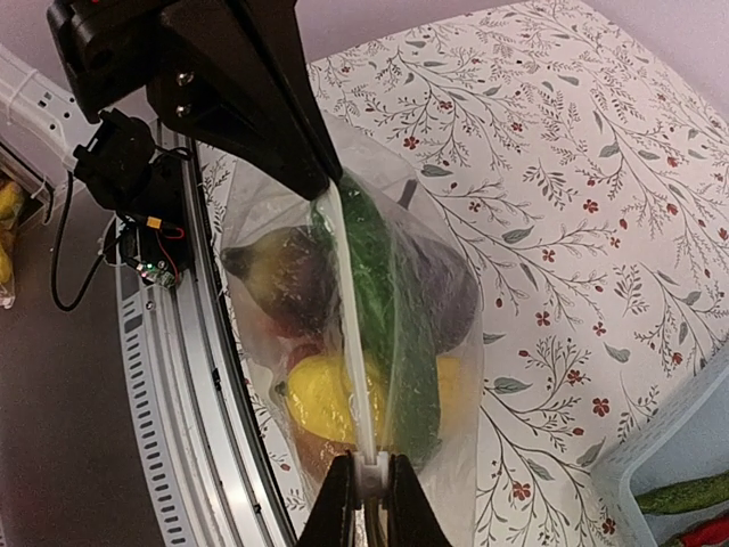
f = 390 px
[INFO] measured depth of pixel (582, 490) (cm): 25
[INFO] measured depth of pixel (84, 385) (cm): 36
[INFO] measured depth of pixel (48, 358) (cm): 39
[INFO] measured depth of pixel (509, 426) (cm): 28
